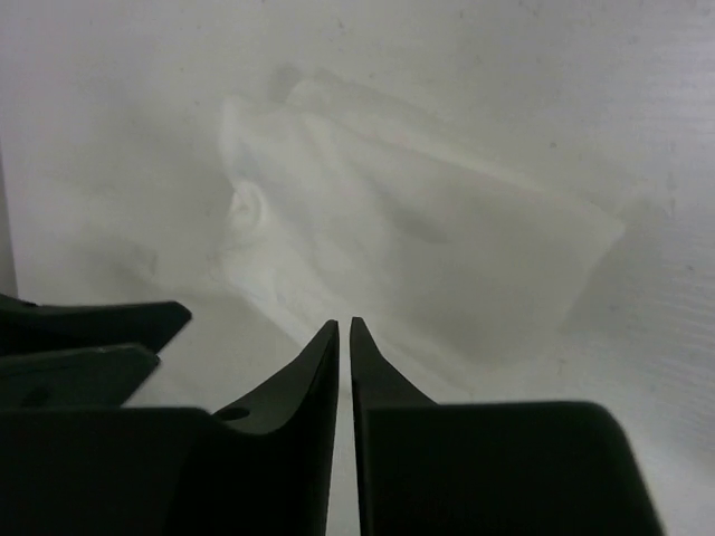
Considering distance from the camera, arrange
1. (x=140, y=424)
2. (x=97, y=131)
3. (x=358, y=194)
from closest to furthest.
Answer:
(x=140, y=424), (x=358, y=194), (x=97, y=131)

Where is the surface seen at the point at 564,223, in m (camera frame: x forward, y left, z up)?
(0.165, -0.077, 0.018)

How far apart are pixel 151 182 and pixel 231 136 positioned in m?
0.094

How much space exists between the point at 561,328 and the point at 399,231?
8.1 centimetres

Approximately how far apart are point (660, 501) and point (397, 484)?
0.614ft

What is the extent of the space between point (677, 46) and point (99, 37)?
1.168ft

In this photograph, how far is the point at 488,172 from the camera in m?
0.177

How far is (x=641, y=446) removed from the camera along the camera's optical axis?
6.44 inches

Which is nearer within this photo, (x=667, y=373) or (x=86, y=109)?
(x=667, y=373)

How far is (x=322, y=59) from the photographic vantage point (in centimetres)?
21.2

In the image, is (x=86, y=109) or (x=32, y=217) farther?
(x=32, y=217)

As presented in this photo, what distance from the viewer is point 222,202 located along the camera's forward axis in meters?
0.272

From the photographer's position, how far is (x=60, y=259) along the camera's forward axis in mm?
422

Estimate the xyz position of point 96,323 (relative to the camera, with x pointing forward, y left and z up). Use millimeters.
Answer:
(217, 131, -26)

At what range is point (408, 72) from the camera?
0.189m

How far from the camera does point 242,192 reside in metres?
0.260

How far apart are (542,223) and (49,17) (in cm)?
41.6

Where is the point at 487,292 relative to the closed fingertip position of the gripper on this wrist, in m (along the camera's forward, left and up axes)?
(0.038, -0.059, 0.011)

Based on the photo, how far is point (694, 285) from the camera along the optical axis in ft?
0.478

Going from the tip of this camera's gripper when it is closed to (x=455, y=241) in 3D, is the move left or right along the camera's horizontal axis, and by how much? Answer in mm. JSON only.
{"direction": "right", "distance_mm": 47}

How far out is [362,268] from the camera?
22.1 cm

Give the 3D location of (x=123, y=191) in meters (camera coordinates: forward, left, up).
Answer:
(0.336, 0.182, 0.062)

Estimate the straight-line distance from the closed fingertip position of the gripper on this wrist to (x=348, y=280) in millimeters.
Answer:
80

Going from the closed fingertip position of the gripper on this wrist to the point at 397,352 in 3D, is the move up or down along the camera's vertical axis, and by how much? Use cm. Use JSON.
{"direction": "down", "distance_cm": 2.1}

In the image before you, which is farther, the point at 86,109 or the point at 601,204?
the point at 86,109

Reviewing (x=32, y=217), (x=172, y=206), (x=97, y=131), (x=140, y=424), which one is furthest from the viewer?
(x=32, y=217)

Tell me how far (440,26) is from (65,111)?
34.0cm
